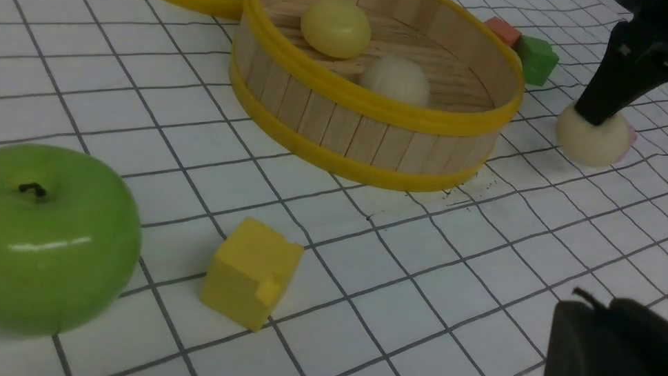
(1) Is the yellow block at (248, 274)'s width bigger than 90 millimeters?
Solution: nope
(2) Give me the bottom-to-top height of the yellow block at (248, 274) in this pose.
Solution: 33 millimeters
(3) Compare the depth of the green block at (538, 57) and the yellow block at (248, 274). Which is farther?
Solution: the green block
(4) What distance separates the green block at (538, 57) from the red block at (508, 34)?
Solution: 40 millimeters
